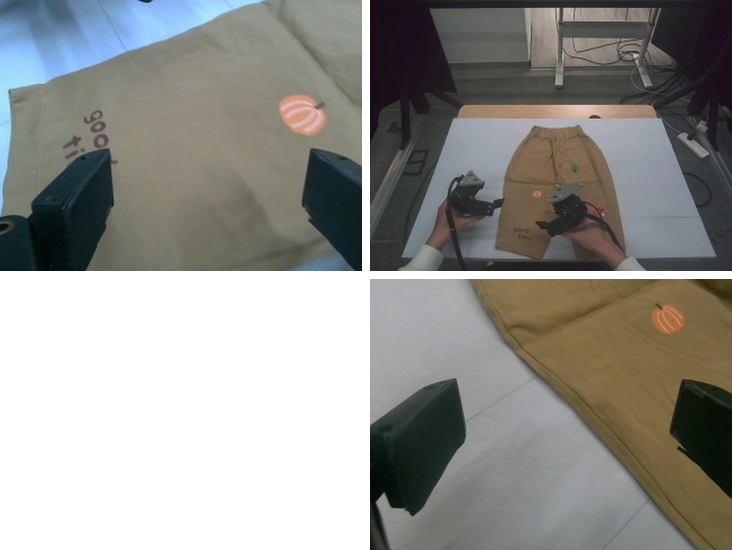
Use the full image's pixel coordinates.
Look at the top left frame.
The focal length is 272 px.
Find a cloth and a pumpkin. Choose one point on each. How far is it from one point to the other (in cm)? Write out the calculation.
Cloth: pixel (200, 125), depth ≈ 16.5 cm
Pumpkin: pixel (301, 114), depth ≈ 16.2 cm
Gap across the image ≈ 6.1 cm
Depth gap = 16.5 - 16.2 = 0.3 cm
Distance = √(gap across the image² + depth gap²) = √(6.1² + 0.3²) = 6.1 cm
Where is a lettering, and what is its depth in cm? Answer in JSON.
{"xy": [102, 141], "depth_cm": 16.3}
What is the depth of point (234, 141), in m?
0.158
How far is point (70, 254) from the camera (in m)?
0.067
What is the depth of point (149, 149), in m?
0.159
